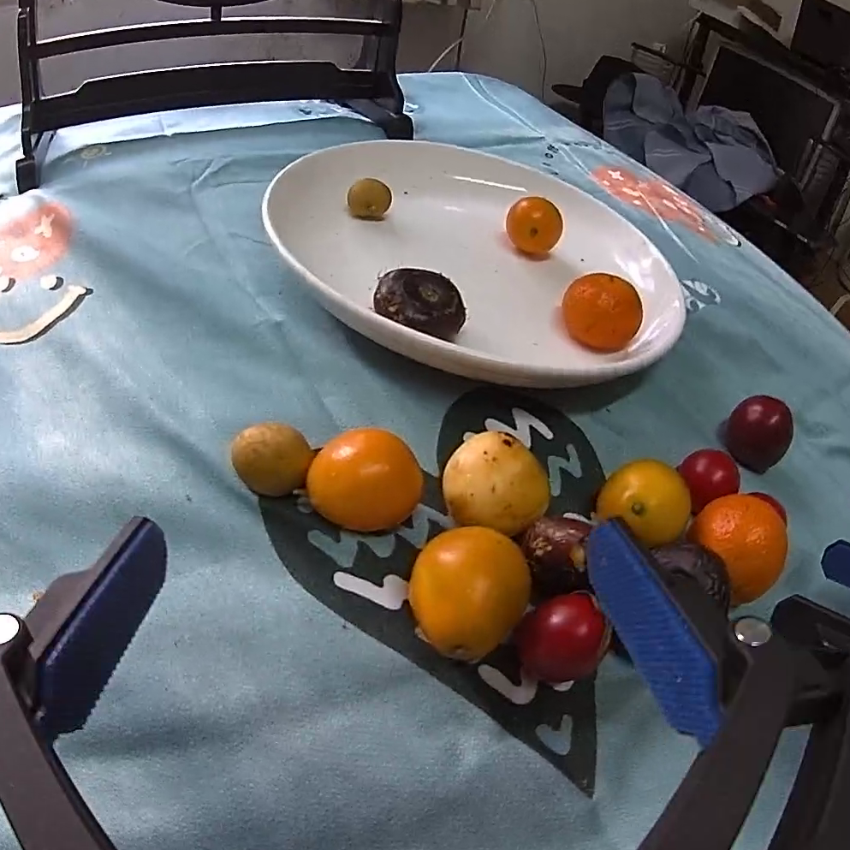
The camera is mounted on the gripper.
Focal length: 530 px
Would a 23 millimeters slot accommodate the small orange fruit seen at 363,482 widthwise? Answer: no
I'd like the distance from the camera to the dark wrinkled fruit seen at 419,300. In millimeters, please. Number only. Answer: 235
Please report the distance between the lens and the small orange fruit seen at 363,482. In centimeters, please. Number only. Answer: 16.9
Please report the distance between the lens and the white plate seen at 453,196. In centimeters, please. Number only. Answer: 37.5
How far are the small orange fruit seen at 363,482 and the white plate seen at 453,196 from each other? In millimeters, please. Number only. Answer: 271
